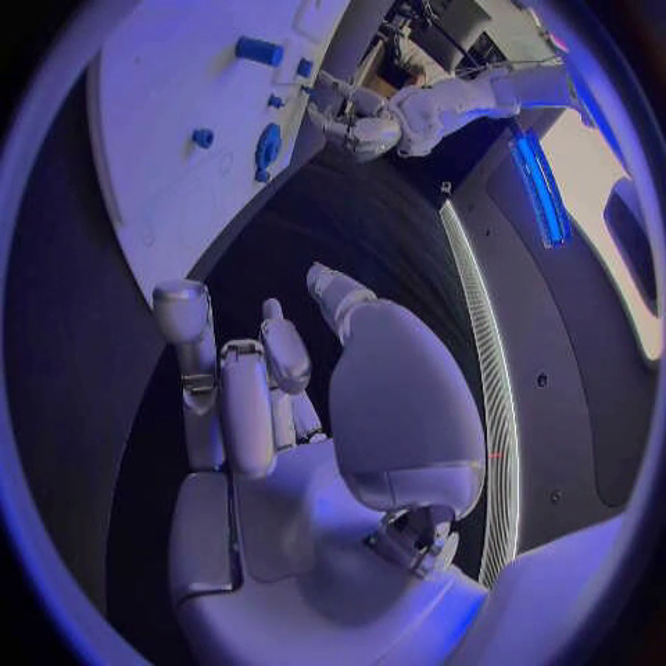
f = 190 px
Of point <453, 315> and point <448, 181>, the one sitting further away is point <448, 181>.
Relative to the camera, point <203, 163> sits at a depth of 0.13 m.
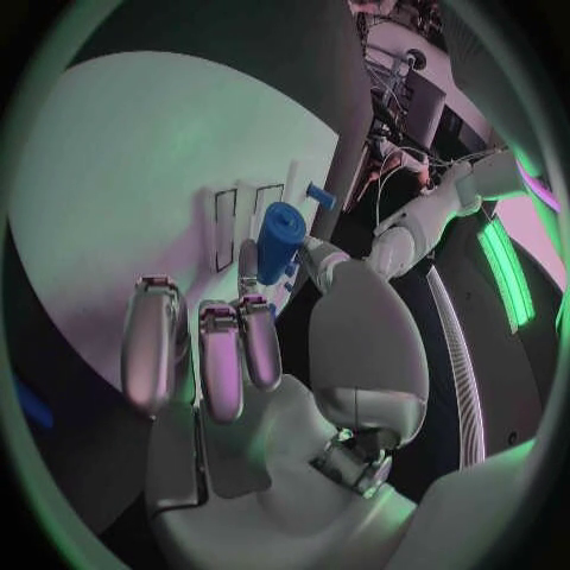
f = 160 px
Of point <187, 279> and point <150, 253>, the one sitting further away is point <187, 279>.
Relative to the camera, point <190, 287> sits at a depth of 0.12 m.
